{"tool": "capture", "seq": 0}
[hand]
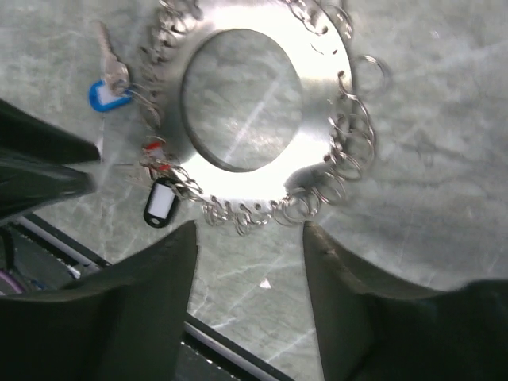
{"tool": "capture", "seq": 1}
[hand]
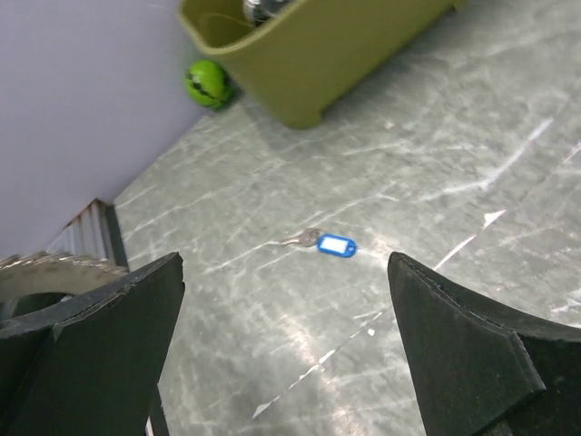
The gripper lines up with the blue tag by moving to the right.
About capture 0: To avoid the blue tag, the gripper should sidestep right.
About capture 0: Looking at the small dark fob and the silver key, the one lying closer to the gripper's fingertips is the small dark fob.
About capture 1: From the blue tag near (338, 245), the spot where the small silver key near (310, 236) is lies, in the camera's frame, 0.03 m left, 0.01 m up and 0.03 m forward.
